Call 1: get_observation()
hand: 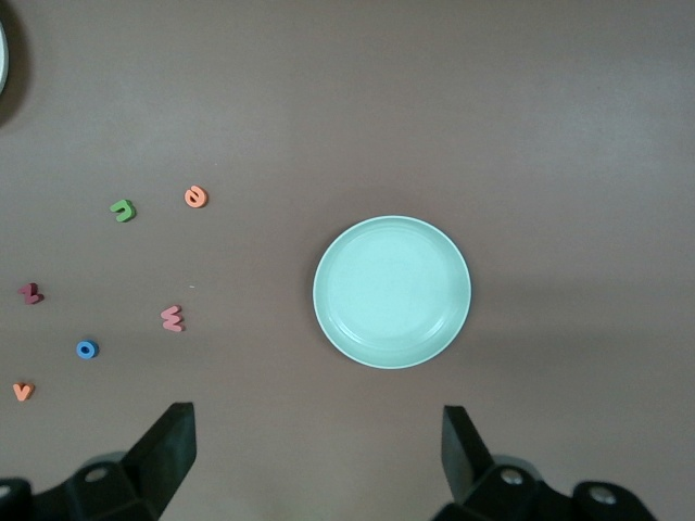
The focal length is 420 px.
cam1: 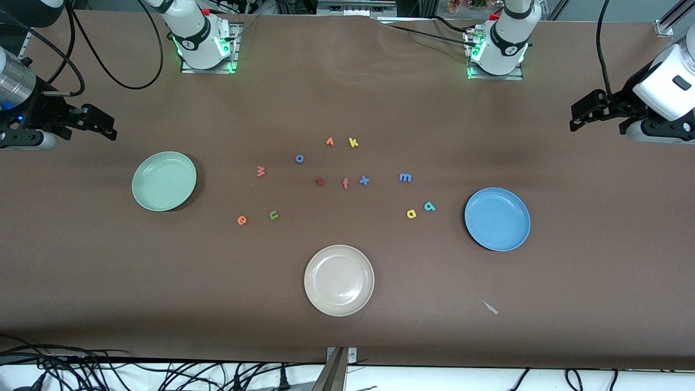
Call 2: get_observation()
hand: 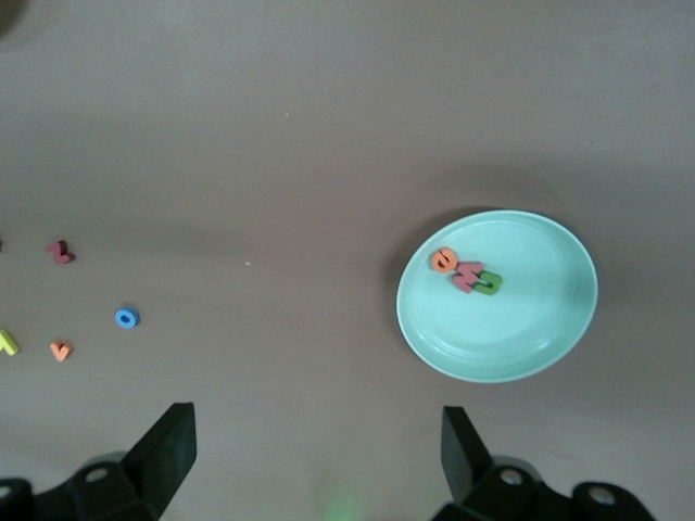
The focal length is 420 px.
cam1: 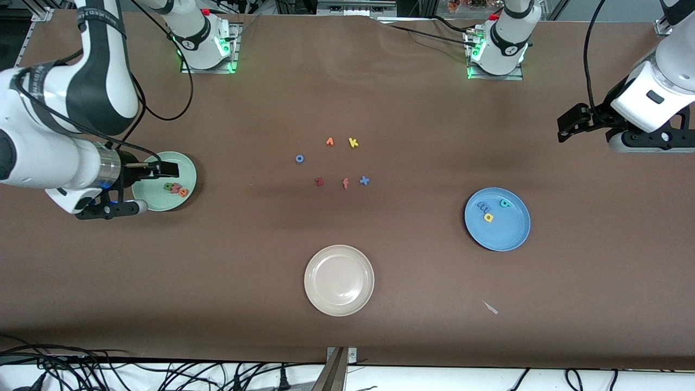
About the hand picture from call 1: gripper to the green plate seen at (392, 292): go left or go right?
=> Right
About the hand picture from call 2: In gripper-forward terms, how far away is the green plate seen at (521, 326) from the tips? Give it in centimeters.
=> 28.8 centimeters
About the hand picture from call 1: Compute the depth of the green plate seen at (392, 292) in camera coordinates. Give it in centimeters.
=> 54.9 centimeters
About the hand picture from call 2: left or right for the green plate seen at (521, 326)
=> Right
